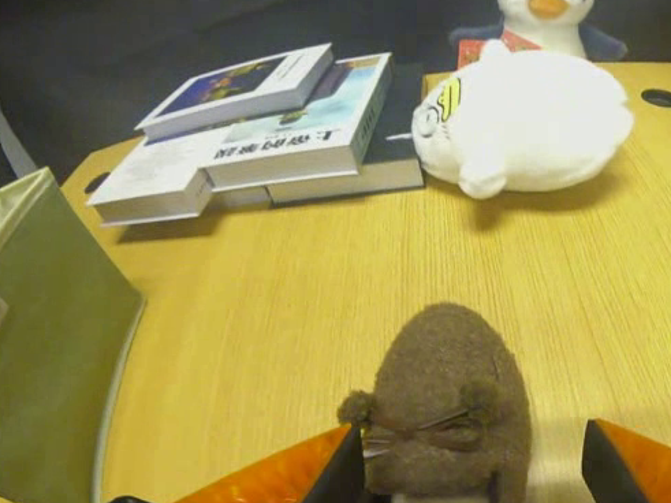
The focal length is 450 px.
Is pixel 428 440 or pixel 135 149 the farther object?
pixel 135 149

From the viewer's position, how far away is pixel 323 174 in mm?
405

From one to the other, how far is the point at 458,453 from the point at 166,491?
0.237m

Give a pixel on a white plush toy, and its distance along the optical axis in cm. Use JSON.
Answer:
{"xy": [529, 122], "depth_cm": 30.6}

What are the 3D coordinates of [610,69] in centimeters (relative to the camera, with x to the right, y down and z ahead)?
(35.7, -30.0, 48.6)

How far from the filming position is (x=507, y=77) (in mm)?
324

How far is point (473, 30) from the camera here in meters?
0.421

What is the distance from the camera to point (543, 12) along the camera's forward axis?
0.339 metres

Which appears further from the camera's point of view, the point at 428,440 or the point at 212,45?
the point at 212,45

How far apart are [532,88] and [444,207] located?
139mm

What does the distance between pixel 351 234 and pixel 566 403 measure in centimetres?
23.8

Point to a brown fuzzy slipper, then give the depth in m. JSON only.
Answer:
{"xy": [442, 476], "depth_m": 0.162}

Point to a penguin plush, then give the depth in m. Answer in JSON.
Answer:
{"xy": [545, 7], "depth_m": 0.333}

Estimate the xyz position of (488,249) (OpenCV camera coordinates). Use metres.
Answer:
(0.118, -0.002, 0.335)

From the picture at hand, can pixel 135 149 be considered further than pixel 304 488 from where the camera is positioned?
Yes

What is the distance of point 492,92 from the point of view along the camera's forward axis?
32.6cm

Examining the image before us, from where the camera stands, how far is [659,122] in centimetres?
37.4

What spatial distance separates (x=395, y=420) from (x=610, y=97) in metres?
0.314

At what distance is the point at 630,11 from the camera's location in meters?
0.462

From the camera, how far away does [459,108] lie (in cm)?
34.3

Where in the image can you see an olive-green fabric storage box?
(17, 353)
